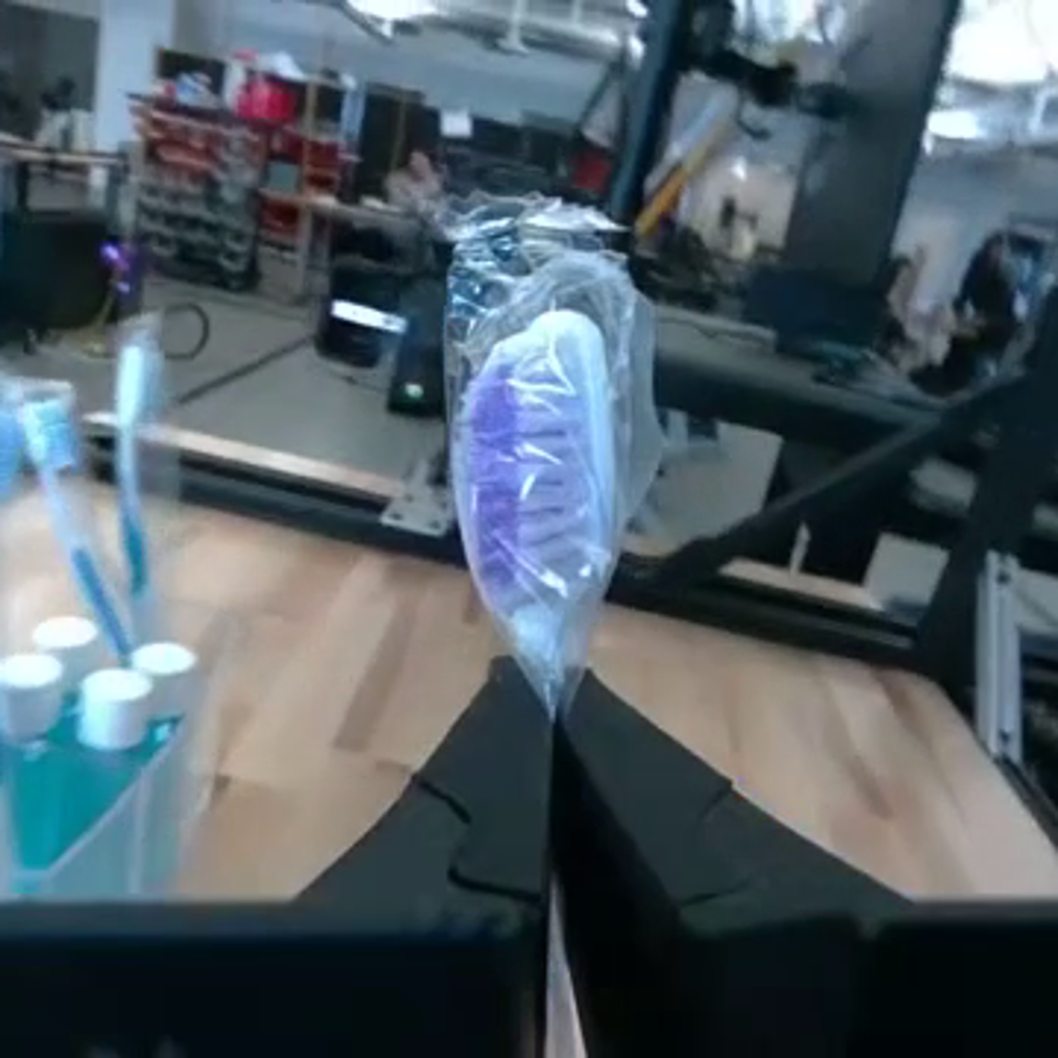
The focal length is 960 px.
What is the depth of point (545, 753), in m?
0.08
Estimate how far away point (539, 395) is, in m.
0.11
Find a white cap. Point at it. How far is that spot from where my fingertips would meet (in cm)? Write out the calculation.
Where the fingertips would meet: pixel (543, 706), depth ≈ 11.0 cm
White cap: pixel (39, 695), depth ≈ 32.2 cm
Forward = object depth − fingertip depth = 32.2 − 11.0 = 21.2 cm
Right of the fingertips ≈ -15.1 cm
Down from the fingertips ≈ 3.4 cm
Total distance = √(forward² + right² + down²) = √(21.2² + (-15.1)² + 3.4²) = 26.2 cm
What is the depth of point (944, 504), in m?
0.72
